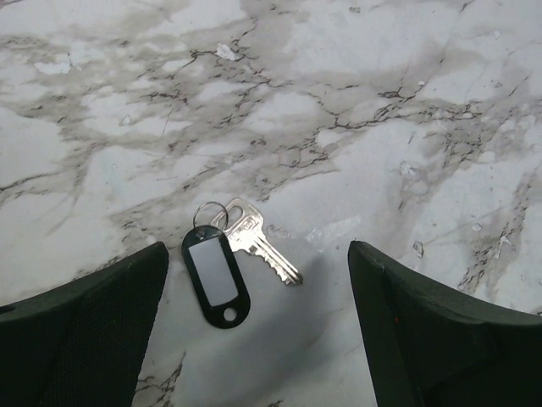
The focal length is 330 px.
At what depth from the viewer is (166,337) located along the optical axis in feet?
0.48

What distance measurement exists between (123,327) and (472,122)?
22.1cm

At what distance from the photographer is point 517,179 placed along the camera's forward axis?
205 mm

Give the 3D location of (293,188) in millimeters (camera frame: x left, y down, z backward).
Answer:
(-10, -10, -174)

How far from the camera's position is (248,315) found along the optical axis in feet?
0.51

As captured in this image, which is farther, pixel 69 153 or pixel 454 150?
pixel 454 150

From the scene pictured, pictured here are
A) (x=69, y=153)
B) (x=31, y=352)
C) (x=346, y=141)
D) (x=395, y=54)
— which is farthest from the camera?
(x=395, y=54)

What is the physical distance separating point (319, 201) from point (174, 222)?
0.07m

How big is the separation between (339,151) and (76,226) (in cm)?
13.6

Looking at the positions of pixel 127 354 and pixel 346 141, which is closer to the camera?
pixel 127 354

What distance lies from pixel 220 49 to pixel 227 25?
0.02 metres

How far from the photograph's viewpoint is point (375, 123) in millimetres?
193

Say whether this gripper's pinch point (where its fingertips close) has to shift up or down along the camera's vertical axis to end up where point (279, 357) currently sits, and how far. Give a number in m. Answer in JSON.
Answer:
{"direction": "down", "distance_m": 0.051}

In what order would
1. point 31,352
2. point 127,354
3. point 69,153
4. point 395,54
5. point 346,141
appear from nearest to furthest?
point 31,352, point 127,354, point 69,153, point 346,141, point 395,54

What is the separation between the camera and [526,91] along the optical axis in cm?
22.3

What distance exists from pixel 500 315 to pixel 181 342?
0.12m

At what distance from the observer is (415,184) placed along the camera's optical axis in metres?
0.19

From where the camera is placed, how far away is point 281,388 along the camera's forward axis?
151mm

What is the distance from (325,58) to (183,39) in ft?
0.27

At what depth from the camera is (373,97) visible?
0.644ft

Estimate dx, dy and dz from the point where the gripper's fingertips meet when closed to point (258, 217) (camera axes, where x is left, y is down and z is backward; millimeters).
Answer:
(0, -14, -17)

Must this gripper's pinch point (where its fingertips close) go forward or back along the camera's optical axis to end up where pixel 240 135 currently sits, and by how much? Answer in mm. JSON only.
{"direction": "forward", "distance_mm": 25}

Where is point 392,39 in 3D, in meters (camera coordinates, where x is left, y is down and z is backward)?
(-0.075, -0.107, -0.209)

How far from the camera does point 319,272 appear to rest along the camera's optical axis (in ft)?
0.55

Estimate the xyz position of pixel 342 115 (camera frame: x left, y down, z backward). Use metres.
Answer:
(-0.039, -0.053, -0.189)

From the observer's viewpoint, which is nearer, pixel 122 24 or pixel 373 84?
pixel 122 24

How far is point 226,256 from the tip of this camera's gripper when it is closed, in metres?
0.02
